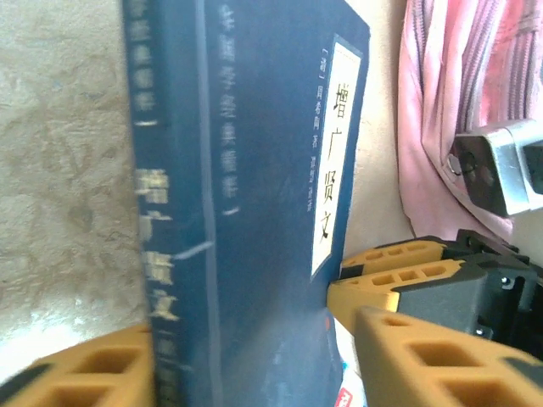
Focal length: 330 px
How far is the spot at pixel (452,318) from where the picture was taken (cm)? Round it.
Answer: 14 cm
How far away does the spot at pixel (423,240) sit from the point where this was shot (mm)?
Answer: 193 mm
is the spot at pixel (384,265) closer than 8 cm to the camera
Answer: No
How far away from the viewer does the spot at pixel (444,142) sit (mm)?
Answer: 189 mm
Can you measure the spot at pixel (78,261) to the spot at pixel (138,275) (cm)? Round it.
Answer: 2 cm
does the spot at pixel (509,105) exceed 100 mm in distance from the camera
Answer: Yes
